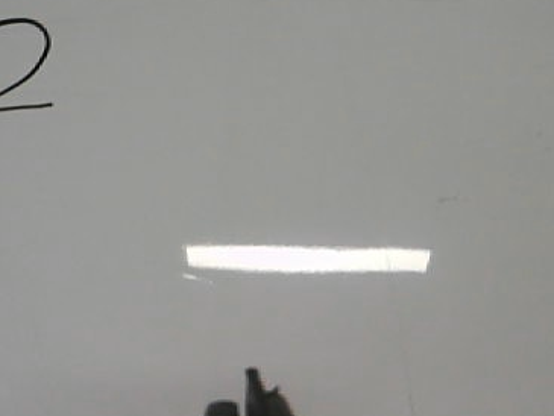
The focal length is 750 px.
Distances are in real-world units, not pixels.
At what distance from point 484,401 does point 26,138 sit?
0.248m

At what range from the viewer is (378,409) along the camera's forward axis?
1.120ft

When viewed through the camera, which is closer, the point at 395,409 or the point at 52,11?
the point at 395,409

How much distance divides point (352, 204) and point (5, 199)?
16.6 centimetres

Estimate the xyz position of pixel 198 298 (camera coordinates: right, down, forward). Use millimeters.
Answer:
(-37, 42, 348)

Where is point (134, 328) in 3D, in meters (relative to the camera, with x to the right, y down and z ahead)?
(-0.067, 0.057, 0.345)

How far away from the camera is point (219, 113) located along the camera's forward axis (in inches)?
14.28

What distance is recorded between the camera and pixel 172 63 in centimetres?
36.6

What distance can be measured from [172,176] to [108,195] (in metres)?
0.032

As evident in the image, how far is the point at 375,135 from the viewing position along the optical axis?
36.2cm

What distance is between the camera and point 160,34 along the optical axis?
1.208 feet

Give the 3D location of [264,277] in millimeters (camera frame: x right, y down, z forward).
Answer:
(-6, 33, 350)

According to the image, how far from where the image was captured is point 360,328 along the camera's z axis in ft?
1.139

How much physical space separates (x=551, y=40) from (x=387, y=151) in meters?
0.094

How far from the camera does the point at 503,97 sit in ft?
1.201

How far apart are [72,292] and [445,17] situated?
22.2 cm

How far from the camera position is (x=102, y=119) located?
36.1cm

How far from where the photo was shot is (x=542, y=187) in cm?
35.9

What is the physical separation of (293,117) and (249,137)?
0.076 feet

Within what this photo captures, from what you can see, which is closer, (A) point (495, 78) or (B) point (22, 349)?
(B) point (22, 349)
